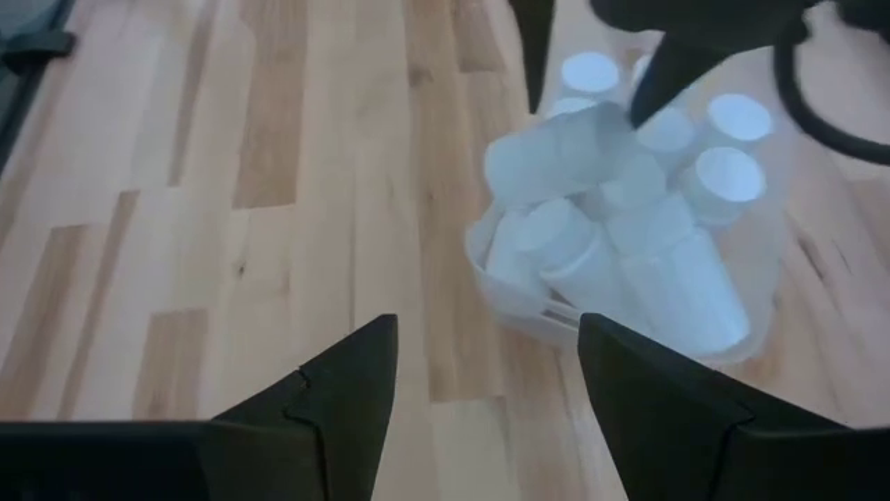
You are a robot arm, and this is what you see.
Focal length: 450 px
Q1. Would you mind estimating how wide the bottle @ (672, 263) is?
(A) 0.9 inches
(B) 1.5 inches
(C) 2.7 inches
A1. (B)

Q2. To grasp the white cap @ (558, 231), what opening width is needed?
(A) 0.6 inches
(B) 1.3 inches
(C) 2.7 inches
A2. (B)

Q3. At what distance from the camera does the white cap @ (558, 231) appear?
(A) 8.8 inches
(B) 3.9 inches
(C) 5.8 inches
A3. (A)

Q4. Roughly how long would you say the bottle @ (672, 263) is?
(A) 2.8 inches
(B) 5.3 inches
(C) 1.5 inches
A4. (A)

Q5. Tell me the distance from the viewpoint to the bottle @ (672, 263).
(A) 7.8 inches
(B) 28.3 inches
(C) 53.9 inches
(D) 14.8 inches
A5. (A)

